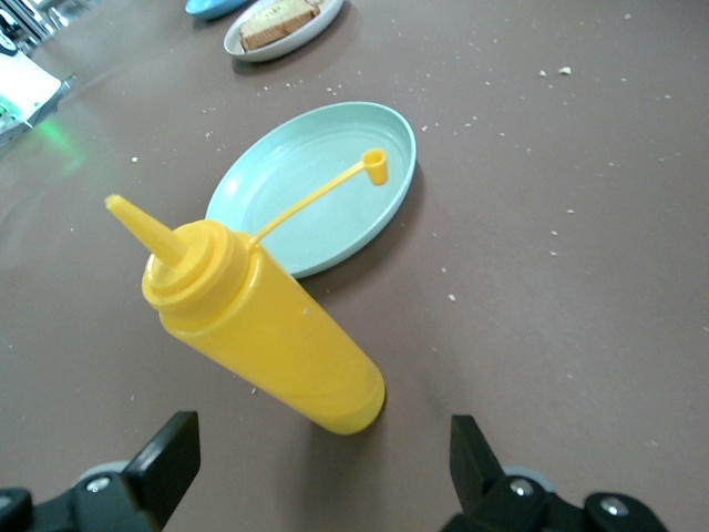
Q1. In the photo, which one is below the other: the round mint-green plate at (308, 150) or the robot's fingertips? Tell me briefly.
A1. The robot's fingertips appear below the round mint-green plate at (308, 150) in the photo.

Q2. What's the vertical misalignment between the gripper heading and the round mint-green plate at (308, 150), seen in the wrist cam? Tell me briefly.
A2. Offset is 14.4 cm up.

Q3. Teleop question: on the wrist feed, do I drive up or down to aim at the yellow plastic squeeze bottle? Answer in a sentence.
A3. Head up to aim at the yellow plastic squeeze bottle.

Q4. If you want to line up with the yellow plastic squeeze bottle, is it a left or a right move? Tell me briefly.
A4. That's left.

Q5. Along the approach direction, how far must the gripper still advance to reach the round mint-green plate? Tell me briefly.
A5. About 27.6 cm, forward only.

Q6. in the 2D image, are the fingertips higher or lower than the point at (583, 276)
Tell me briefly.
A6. The fingertips are lower in the 2D image.

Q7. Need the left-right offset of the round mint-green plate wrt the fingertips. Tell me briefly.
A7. Looks like 3.5 cm left.

